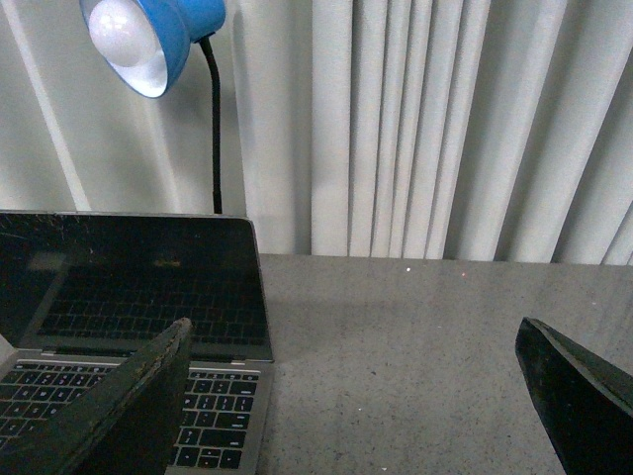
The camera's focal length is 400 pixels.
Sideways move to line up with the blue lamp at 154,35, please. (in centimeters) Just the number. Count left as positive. 15.4
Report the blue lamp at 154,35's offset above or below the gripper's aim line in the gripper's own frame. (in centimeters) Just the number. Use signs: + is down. -5.5
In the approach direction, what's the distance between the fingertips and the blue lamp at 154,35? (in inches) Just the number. 12.5
